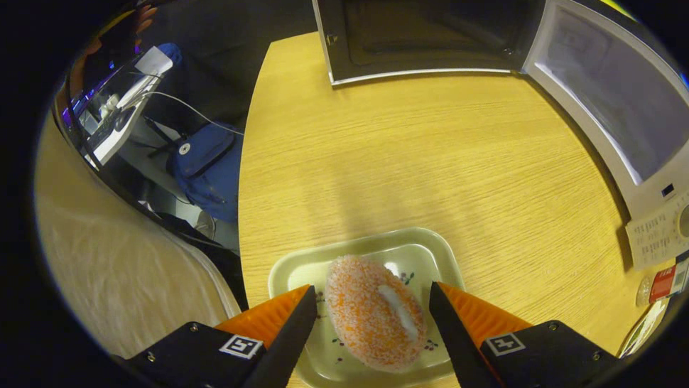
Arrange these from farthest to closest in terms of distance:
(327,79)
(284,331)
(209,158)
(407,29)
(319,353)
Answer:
(209,158) → (327,79) → (407,29) → (319,353) → (284,331)

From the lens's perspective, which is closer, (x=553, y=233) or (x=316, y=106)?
(x=553, y=233)

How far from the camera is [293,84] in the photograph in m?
0.315

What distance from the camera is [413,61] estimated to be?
0.252m

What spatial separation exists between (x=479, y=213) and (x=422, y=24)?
10.50 inches

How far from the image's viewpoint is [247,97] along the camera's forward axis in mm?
982

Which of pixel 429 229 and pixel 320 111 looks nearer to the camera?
pixel 429 229

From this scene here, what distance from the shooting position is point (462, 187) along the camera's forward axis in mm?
193

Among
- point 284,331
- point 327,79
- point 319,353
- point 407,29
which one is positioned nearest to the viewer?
point 284,331

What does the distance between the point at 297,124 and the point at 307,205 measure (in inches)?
4.85

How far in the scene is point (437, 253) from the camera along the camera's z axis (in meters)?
0.168

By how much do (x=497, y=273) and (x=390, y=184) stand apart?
0.134 meters

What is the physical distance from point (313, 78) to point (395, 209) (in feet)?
0.875

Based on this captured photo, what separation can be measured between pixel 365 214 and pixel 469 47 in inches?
12.15

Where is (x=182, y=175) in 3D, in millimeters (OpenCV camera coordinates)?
(-581, -75, 663)

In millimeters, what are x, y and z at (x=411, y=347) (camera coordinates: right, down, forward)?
(38, 110, 108)

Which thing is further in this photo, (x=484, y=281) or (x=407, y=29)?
(x=407, y=29)

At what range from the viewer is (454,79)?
27.3cm

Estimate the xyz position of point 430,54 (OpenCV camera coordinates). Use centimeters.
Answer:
(11.1, -21.8, 24.2)

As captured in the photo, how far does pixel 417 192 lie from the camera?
199 mm

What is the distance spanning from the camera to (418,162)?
21.3 cm

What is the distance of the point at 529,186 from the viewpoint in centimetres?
18.0

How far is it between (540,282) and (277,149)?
0.314 m
